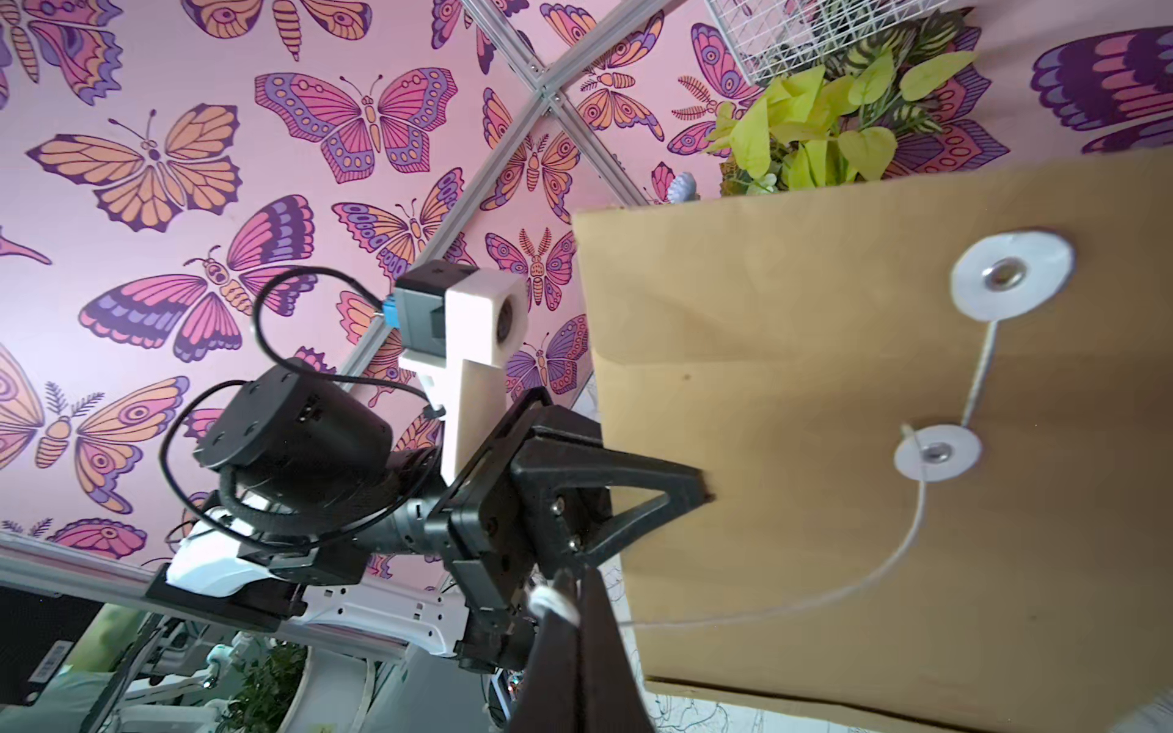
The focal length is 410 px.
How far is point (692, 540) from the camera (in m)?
0.191
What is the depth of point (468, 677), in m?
0.687
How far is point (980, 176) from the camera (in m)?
0.101
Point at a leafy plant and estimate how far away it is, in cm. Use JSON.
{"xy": [258, 708], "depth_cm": 72.7}
